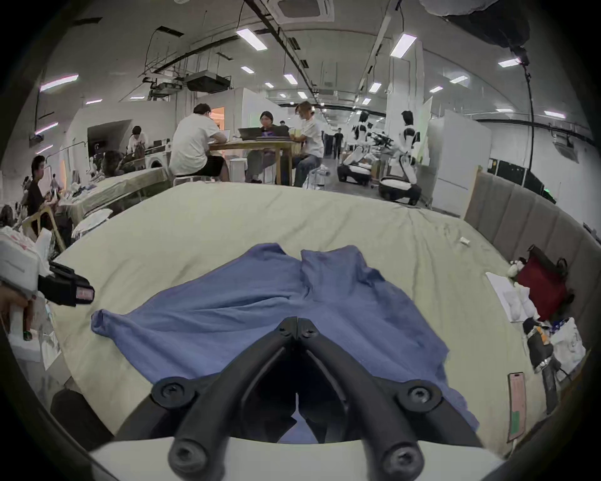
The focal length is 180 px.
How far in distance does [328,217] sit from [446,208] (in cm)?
295.0

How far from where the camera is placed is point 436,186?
226.4 centimetres

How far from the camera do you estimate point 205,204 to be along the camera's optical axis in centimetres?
72.5

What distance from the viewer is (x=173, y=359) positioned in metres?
0.17

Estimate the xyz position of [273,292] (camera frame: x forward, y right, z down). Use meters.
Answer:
(0.319, -0.050, 0.096)

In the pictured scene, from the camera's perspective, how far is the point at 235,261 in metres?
0.39

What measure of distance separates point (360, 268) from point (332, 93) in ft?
27.59

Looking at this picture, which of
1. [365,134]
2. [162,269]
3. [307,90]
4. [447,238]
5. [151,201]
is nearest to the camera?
[162,269]

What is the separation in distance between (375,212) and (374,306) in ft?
1.81

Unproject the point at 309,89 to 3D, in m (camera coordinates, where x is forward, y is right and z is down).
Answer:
(5.782, 0.380, -6.406)

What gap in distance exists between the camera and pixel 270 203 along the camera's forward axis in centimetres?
74.5

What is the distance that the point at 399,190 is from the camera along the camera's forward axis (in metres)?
2.40

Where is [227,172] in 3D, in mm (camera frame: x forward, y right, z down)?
(1948, -882, -826)

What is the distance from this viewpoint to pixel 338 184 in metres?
3.27

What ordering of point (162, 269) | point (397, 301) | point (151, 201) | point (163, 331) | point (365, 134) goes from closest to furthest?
point (163, 331) → point (397, 301) → point (162, 269) → point (151, 201) → point (365, 134)

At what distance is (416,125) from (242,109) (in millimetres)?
5911

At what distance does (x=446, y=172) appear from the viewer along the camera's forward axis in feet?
6.85

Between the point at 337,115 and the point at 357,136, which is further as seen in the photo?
the point at 337,115

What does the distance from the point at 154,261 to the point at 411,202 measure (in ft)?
10.00

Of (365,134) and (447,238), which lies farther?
(365,134)

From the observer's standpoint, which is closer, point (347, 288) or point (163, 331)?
point (163, 331)

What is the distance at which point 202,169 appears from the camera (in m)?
1.58

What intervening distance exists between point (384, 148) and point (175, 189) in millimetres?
3505
